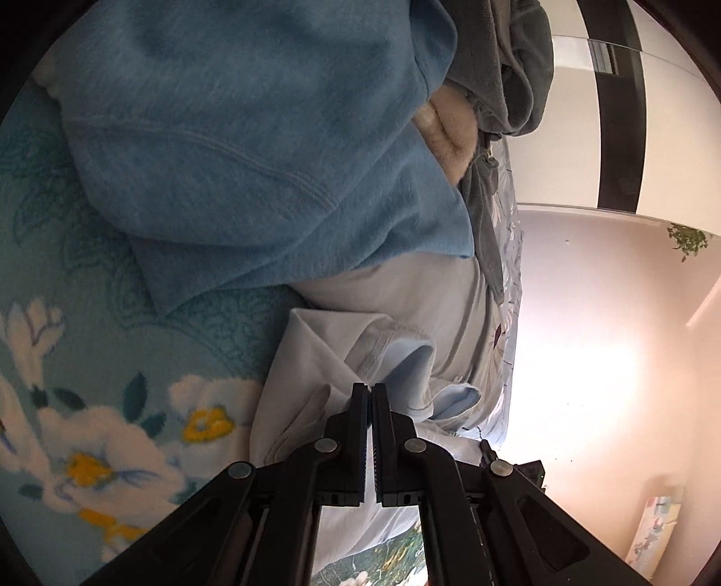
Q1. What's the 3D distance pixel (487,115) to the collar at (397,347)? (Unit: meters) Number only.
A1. 0.215

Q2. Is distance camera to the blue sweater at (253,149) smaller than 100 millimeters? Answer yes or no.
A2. yes

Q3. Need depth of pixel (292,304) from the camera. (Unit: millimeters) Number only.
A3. 156

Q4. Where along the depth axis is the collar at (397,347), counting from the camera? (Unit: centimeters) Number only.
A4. 17.0

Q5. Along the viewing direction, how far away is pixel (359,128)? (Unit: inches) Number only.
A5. 3.6

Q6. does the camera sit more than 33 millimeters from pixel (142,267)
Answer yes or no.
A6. yes

